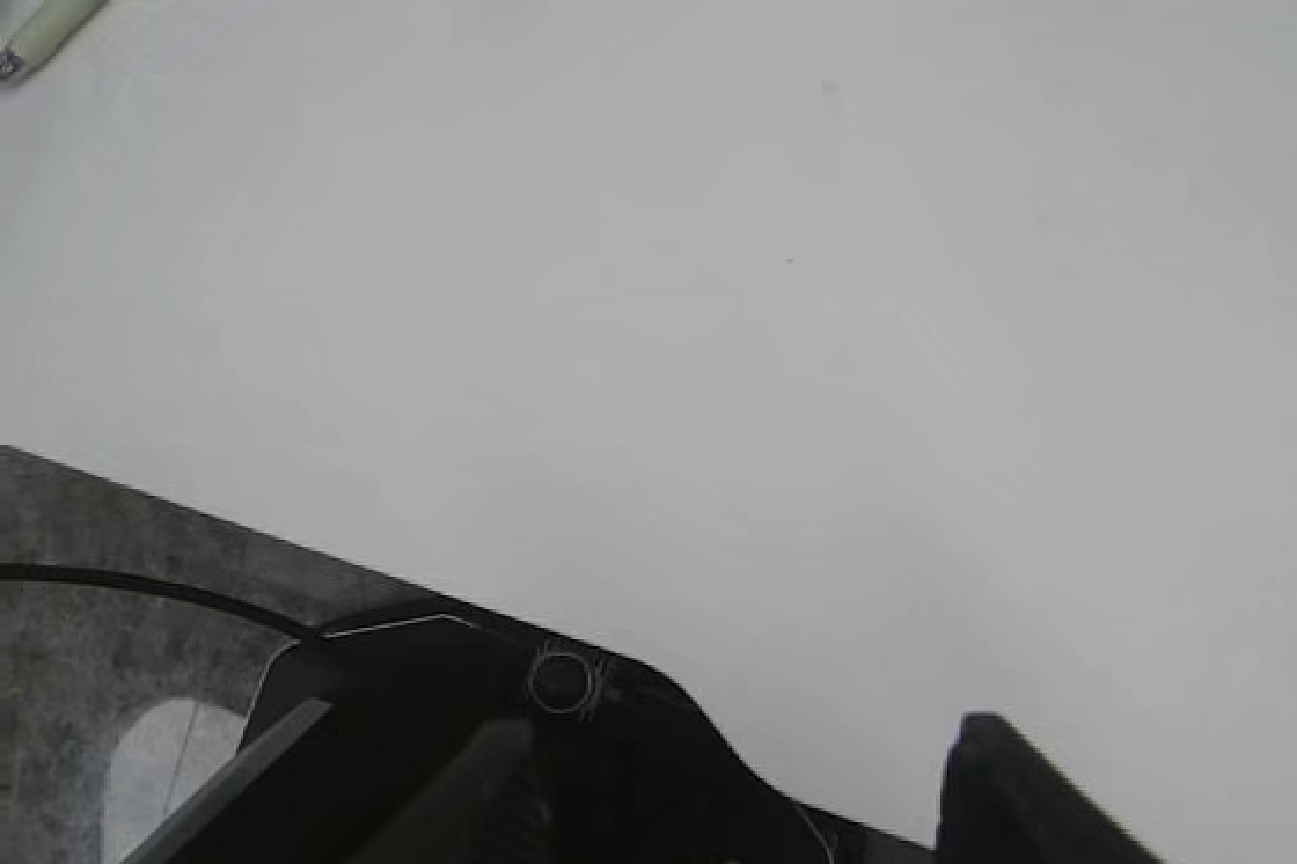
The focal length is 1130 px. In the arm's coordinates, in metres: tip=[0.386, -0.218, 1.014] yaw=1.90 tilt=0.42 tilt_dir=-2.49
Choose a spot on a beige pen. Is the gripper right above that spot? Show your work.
Beige pen: pixel (24, 52)
Spot straight below the gripper: (824, 572)
Error right in the picture: about -0.273 m
Error up in the picture: about 0.176 m
Picture right, in the arm's axes = (cos(yaw), sin(yaw)) = (cos(1.90), sin(1.90)) = (-0.323, 0.946)
Picture up, in the arm's axes = (-sin(yaw), cos(yaw)) = (-0.946, -0.323)
Move = error right * picture right + error up * picture up = -0.273 * (-0.323, 0.946) + 0.176 * (-0.946, -0.323) = (-0.078, -0.315) m
Target = tip + move = (0.386, -0.218) + (-0.078, -0.315) = (0.308, -0.533) m
Length of the move = sqrt((-0.078)^2 + (-0.315)^2) = 0.325 m
Lined up (within 0.02 m)? 0.325 >= 0.02, so no
